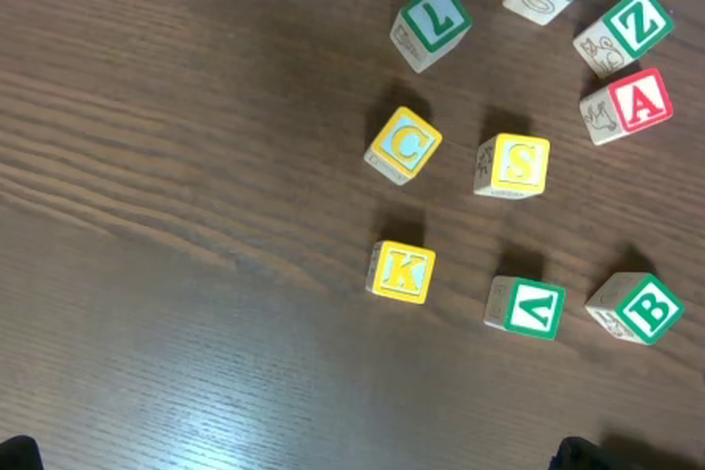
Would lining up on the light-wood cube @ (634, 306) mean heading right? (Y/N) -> Y.
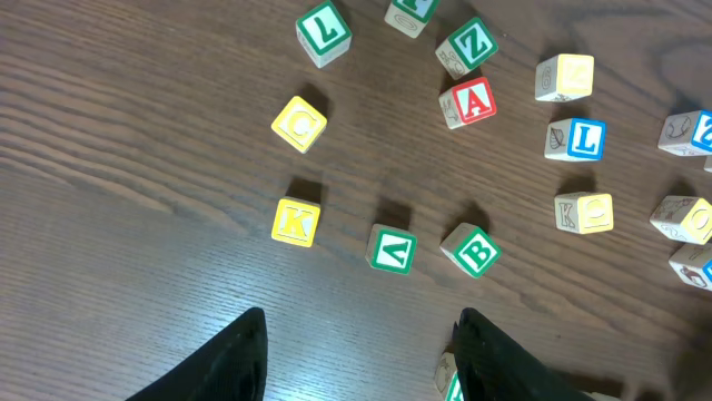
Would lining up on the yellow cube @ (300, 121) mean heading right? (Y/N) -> N.
